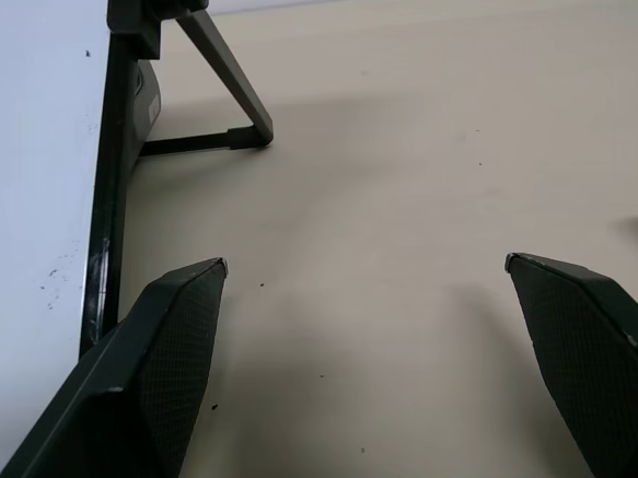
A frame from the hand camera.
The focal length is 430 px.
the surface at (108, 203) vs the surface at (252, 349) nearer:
the surface at (108, 203)
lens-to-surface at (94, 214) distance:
95 mm
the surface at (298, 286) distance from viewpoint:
134 mm
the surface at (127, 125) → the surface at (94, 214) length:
24 mm
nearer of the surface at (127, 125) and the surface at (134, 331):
the surface at (134, 331)
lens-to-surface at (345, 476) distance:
93 mm
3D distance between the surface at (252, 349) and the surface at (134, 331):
53 mm
